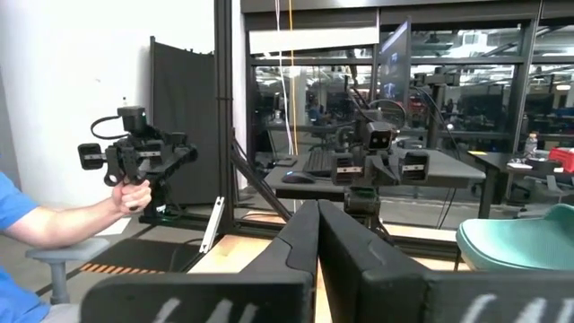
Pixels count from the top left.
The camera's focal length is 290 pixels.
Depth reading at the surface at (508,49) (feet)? Approximately 10.9 ft.
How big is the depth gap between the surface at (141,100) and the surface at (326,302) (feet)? 7.4 ft, approximately.
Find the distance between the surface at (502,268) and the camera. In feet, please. Close to 1.1 ft.
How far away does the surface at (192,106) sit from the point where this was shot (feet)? The camera is 9.9 ft from the surface at (192,106).
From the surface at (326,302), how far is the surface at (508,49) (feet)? Just about 13.2 ft.
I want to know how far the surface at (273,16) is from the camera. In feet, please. Looks like 11.4 ft.
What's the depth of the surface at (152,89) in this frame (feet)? Looks like 9.2 ft.
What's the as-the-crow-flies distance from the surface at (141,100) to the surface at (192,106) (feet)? I get 1.6 ft.
